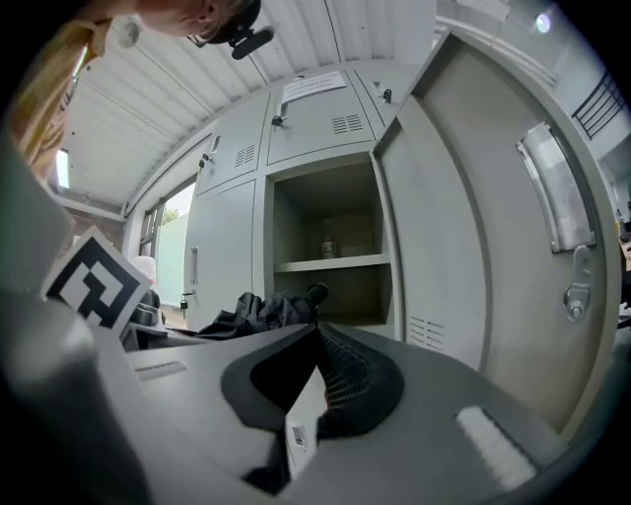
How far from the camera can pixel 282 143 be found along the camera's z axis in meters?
0.320

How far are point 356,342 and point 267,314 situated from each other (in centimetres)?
13.3

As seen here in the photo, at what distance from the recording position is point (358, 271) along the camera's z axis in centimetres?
61.2

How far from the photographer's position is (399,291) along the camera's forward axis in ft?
0.705

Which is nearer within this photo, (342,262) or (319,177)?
(342,262)

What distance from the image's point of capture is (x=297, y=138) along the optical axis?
1.015ft

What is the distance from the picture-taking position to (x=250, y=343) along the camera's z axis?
0.070 m

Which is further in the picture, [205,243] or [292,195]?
[292,195]

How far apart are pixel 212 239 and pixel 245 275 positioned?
15.1 cm

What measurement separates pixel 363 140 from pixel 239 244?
35.3cm

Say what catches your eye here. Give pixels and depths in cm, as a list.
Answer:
- inner shelf (331,263): 31.5 cm

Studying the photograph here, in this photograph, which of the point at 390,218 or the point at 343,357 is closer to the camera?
the point at 343,357

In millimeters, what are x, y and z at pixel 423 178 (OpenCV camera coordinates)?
(136, -93, 156)

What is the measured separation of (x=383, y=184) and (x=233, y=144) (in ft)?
1.536

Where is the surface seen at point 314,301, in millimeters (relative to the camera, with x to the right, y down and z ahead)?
(-5, 85, 243)

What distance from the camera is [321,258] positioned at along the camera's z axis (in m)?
0.604

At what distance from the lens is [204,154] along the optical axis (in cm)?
37.8

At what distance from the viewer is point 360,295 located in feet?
1.956
